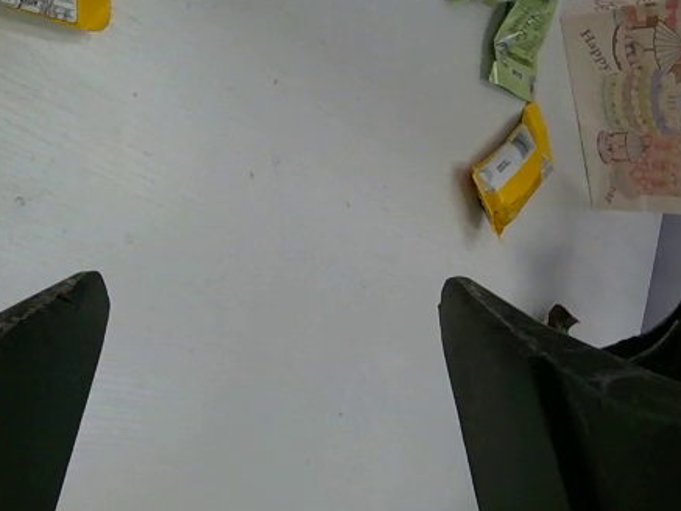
**What is the true 3D distance from pixel 574,220 to pixel 328,52 in centimetres? Number only.**
37.5

**When you look at this photo, can you tell me which of the two, pixel 505,491 or pixel 328,52, is positioned farther away from the camera that took it?**
pixel 328,52

**What distance is pixel 574,220 from the camera at in centimetres? Number only.**
63.8

**From the camera, how far is pixel 28,440 in centimetres? Number only.**
10.6

**What's the z-distance of pixel 281,273 from the camera in centimetres? Number only.**
36.1

